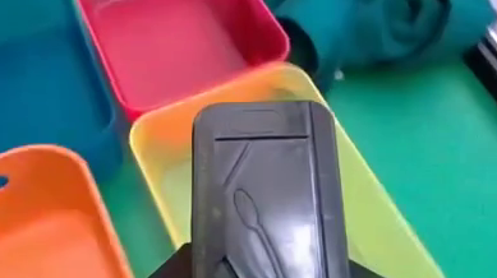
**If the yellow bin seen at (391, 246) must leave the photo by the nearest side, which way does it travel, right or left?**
right

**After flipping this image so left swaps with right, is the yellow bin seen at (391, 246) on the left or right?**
left

